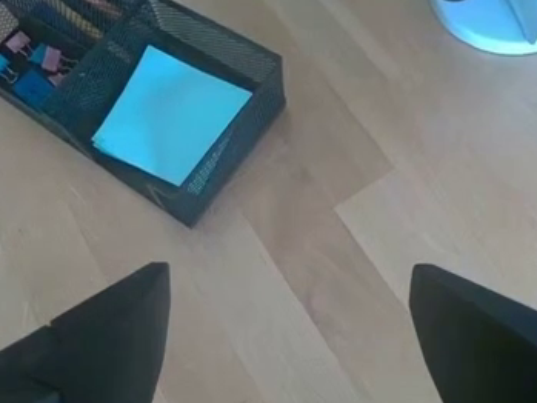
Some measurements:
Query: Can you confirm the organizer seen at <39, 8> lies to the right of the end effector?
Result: No.
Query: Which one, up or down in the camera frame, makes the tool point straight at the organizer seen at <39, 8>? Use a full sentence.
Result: To line up on the organizer seen at <39, 8>, the camera view shows the gripper should go up.
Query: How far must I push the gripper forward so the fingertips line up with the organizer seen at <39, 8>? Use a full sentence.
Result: Depth-wise, along the approach, the organizer seen at <39, 8> lies in front of the fingers by 9.6 inches.
